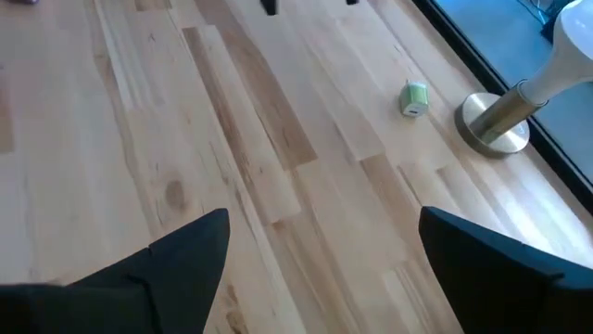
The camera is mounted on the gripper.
Order point (129, 229) and point (171, 240) by distance to the camera: which is closest?
point (171, 240)
Range to point (573, 271) in centimetres? A rough figure will do. Digits only.
6
Compute the norm of the vector from point (29, 220) to point (573, 271). Measure in centimetres. A rough figure will do. Digits only.
34
